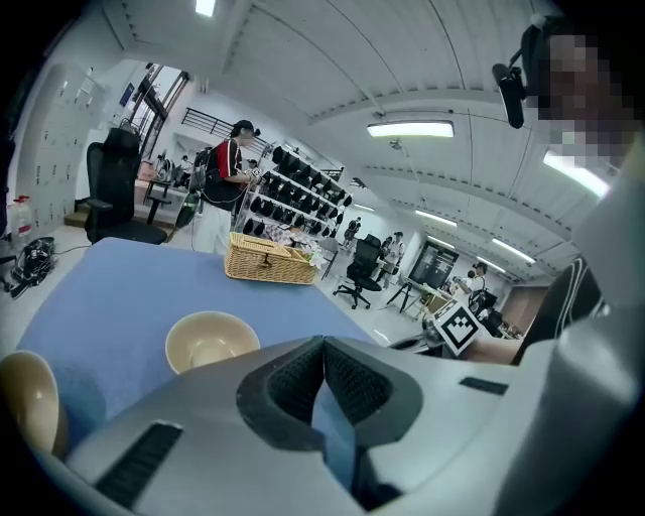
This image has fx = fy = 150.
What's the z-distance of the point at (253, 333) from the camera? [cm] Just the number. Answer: 20.0
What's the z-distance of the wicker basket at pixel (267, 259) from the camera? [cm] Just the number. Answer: 42.4
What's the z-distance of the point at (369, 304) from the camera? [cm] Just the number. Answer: 259.7
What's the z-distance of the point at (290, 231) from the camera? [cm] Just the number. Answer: 235.9
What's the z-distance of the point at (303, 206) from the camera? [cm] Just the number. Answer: 279.5
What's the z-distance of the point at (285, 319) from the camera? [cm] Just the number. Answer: 33.9
